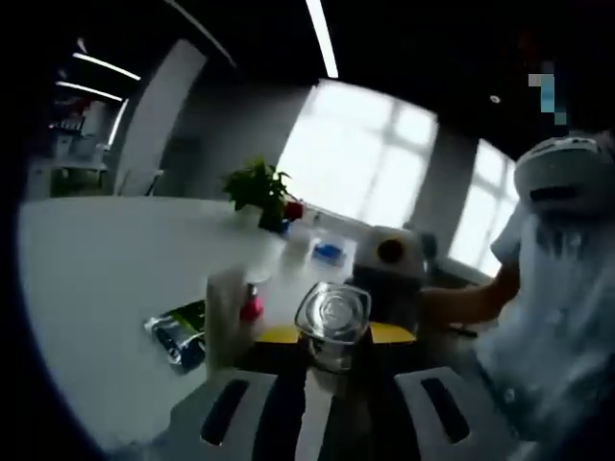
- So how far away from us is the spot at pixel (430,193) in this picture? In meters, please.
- Maybe 2.143 m.
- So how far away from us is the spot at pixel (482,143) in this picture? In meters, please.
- Maybe 1.952 m.
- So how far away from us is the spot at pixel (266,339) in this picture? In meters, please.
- Maybe 0.085 m.
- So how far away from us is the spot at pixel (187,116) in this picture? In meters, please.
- Maybe 2.145 m.
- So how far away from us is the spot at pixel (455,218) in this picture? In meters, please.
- Maybe 2.133 m.
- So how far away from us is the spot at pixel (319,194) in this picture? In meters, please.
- Maybe 2.282 m.
